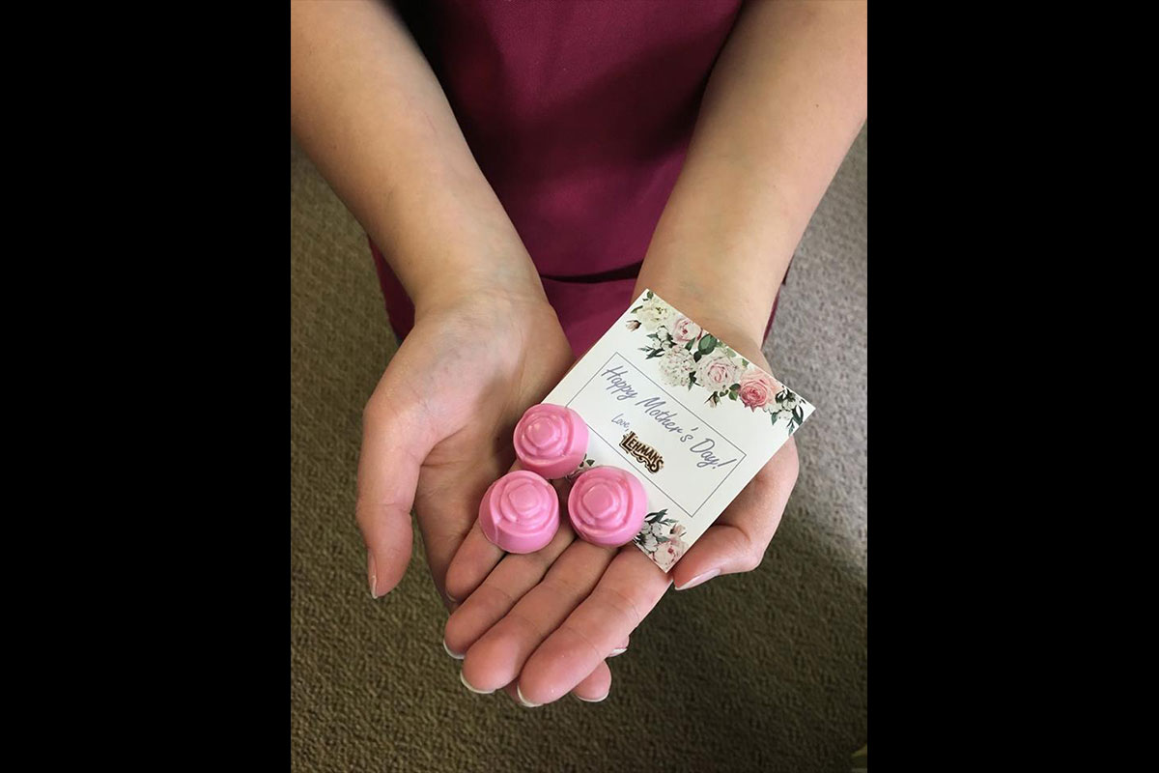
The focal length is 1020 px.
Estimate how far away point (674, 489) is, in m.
0.409
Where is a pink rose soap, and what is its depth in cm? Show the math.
Pixel: (520, 512)
Edges: (493, 542), (547, 482)
Apparent size = sqrt((547 - 493)**2 + (542 - 482)**2) = 81 px
Actual size ~ 3.1 cm
Depth = focal length * actual size / apparent size = 1020 * 3.1 / 81 = 39.0 cm
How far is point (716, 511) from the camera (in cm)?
39.8
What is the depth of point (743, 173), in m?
0.454
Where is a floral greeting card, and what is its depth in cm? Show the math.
Pixel: (678, 419)
Edges: (620, 318), (726, 505)
Apparent size = sqrt((726 - 620)**2 + (505 - 318)**2) = 215 px
Actual size ~ 8.9 cm
Depth = focal length * actual size / apparent size = 1020 * 8.9 / 215 = 42.2 cm
